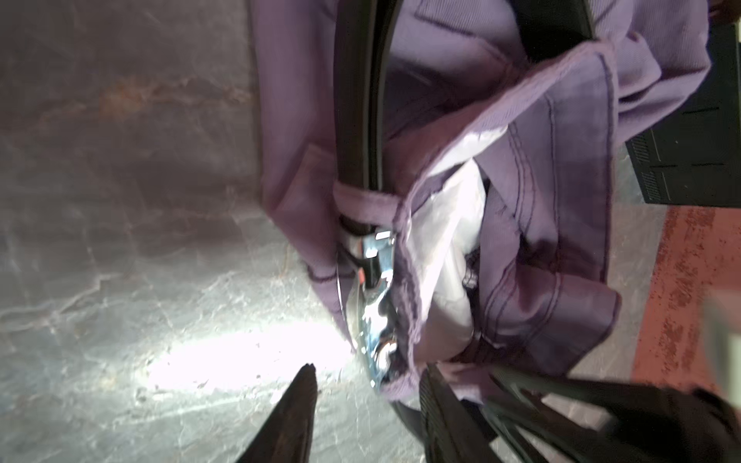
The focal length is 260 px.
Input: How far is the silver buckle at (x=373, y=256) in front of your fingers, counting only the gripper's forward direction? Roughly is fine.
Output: Approx. 0.03 m.
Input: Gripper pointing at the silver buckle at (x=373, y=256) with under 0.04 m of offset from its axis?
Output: Yes
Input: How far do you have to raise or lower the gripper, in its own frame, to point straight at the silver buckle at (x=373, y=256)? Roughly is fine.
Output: 0.03 m up.
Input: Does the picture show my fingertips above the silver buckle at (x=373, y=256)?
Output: No.
